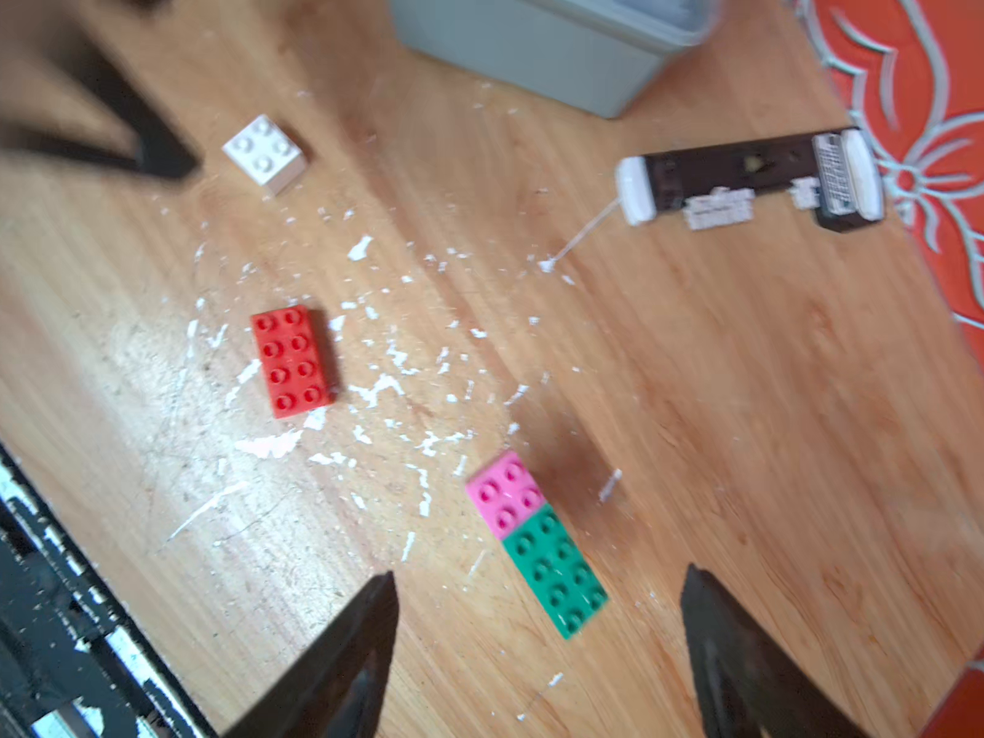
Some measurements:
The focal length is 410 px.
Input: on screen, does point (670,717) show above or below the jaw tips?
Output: below
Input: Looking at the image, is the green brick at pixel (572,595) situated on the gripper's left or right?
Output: right
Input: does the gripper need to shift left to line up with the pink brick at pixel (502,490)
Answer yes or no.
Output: yes
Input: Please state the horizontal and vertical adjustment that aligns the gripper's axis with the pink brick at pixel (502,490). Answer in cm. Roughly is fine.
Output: left by 2 centimetres, then down by 7 centimetres
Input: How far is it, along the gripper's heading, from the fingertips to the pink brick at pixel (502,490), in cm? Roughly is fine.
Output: approximately 10 centimetres
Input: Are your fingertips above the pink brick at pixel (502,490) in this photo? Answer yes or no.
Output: no
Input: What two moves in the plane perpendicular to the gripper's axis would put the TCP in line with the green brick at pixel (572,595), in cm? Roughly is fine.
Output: right by 2 centimetres, then down by 12 centimetres
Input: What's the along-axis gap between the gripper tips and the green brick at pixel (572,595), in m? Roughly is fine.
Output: approximately 0.08 metres
